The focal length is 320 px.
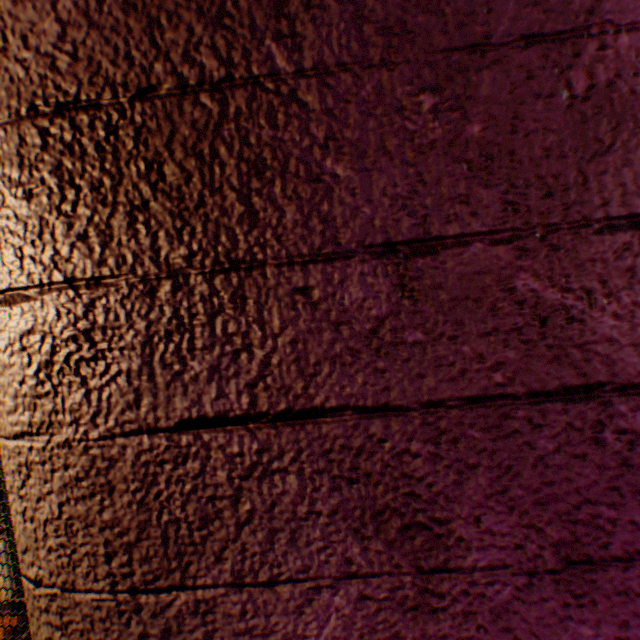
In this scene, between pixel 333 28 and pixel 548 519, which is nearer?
pixel 333 28

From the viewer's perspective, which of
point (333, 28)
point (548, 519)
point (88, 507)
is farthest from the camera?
point (88, 507)

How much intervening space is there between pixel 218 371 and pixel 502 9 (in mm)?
1033

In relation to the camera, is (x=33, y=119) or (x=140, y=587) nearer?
(x=33, y=119)

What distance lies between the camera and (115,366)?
79 cm

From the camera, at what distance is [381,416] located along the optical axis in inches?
30.1

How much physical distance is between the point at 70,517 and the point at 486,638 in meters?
1.09

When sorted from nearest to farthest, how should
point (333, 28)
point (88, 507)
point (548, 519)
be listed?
1. point (333, 28)
2. point (548, 519)
3. point (88, 507)

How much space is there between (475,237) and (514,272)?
120 mm

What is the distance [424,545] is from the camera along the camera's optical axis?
780mm

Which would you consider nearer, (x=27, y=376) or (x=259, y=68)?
(x=259, y=68)

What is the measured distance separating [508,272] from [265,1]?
2.70ft

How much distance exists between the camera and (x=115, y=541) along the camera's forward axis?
0.82 meters

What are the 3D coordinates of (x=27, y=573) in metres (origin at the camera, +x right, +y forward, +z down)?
(-0.83, 0.90, 0.72)

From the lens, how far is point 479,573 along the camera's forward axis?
78 centimetres

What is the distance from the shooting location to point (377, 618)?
0.80 meters

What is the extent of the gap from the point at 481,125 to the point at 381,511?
93 centimetres

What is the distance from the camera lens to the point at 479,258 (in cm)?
73

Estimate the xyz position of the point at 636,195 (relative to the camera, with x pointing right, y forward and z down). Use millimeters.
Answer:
(703, 711, -277)

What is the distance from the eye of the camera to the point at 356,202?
29.0 inches

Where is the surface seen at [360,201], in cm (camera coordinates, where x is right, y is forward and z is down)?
(9, 74, -27)

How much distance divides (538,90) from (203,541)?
132cm

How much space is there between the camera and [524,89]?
27.9 inches
